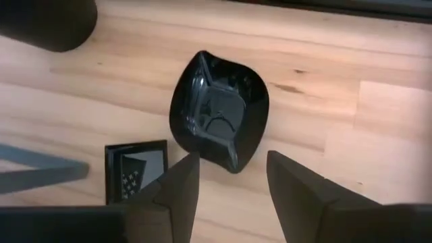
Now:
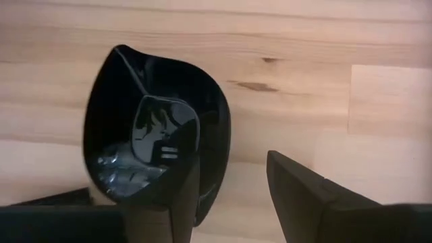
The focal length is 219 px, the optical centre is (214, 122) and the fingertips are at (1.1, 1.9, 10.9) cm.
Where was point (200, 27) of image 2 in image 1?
[254, 45]
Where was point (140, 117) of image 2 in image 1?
[205, 100]
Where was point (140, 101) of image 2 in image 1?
[207, 90]
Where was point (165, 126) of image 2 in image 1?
[220, 108]
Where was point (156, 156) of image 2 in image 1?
[212, 128]
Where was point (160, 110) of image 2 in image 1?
[219, 97]
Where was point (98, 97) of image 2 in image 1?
[182, 84]
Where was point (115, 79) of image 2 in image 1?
[195, 73]
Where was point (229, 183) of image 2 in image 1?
[261, 154]
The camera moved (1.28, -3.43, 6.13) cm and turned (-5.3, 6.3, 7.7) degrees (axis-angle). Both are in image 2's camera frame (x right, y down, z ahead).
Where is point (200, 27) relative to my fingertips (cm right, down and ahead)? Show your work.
In image 1: (254, 45)
Lens distortion: small
Corrected for the turn = (254, 45) rotated by (5.3, -6.3, -7.7) degrees = (218, 19)
Shift in x = 218 - 200 = 18 px
Pixels from centre = 218 - 214 = 4 px
Depth = (focal length × move right - pixels from centre × move ahead) / shift = (219 × 1.28 - 4 × 6.13) / 18 = (280.32 - 24.52) / 18 = 255.8 / 18 = 14.2 cm
Right of the camera = (x - centre x) × depth / focal length = (200 - 214) × 14.2 / 219 = -0.9 cm
Down from the camera = (y - centre y) × depth / focal length = (27 - 122) × 14.2 / 219 = -6.2 cm
Offset = (right, down, depth) - fingertips = (-0.9, -6.2, 14.2) - (1.1, 1.9, 10.9) = (-2.0, -8.1, 3.3) cm
Is that point where the fingertips would close? no
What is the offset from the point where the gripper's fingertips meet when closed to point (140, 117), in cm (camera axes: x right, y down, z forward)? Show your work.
In image 1: (205, 100)
Lens distortion: small
Corrected for the turn = (205, 100) rotated by (5.3, -6.3, -7.7) degrees = (176, 82)
Shift in x = 176 - 140 = 36 px
Pixels from centre = 176 - 214 = -38 px
Depth = (focal length × move right - pixels from centre × move ahead) / shift = (219 × 1.28 - (-38) × 6.13) / 36 = (280.32 - (-232.94)) / 36 = 513.26 / 36 = 14.3 cm
Right of the camera = (x - centre x) × depth / focal length = (140 - 214) × 14.3 / 219 = -4.8 cm
Down from the camera = (y - centre y) × depth / focal length = (117 - 122) × 14.3 / 219 = -0.3 cm
Offset = (right, down, depth) - fingertips = (-4.8, -0.3, 14.3) - (1.1, 1.9, 10.9) = (-5.9, -2.2, 3.4) cm
Is that point where the fingertips would close? no
